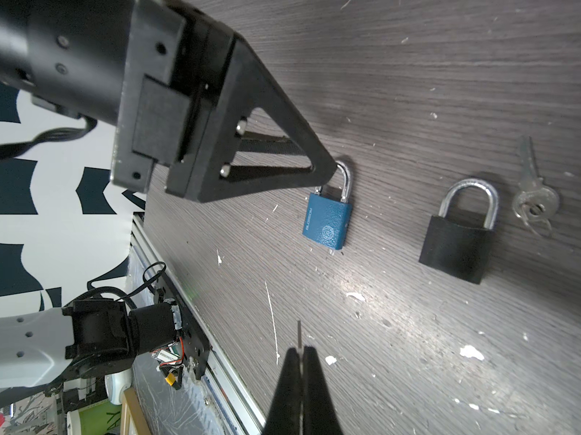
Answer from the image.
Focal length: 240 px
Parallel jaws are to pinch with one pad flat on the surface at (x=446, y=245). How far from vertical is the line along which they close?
Approximately 3 deg.

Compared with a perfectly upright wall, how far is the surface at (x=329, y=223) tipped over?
Approximately 84 deg.

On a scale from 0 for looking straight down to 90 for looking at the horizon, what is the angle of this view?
Approximately 45 deg.

